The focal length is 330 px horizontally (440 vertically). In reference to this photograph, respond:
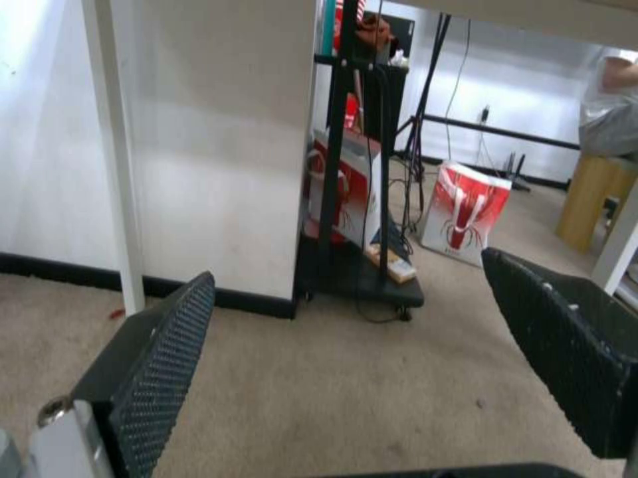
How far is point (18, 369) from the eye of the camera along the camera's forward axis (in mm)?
708

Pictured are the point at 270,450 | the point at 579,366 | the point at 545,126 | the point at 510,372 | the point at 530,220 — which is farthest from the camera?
the point at 545,126

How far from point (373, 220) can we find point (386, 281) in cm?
15.9

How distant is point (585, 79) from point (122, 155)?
3429 mm

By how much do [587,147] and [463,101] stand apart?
1.129 m

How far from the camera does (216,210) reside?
2.862 feet

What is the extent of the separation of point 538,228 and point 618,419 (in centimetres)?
236.6

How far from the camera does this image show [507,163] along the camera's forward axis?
2895mm

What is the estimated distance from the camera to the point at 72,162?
83.0 cm

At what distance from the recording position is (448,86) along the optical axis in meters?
2.705

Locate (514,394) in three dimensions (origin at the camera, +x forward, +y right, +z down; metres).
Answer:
(0.880, 0.536, 0.306)

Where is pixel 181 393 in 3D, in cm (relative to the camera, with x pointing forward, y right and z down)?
(9.1, -3.9, 3.1)

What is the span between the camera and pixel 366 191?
1.013 metres

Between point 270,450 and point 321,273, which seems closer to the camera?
point 270,450

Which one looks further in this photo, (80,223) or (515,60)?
(515,60)

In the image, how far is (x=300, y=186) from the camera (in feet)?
2.787

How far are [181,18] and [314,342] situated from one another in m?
0.690

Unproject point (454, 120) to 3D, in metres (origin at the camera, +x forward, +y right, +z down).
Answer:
(2.644, 1.111, -0.777)

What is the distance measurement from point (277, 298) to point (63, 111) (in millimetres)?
654

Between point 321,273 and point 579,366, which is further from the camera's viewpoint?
point 321,273

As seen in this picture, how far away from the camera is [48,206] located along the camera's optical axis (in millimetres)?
870

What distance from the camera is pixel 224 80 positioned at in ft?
2.507

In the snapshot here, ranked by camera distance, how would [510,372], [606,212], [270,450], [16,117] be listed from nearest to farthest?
[270,450] → [16,117] → [510,372] → [606,212]
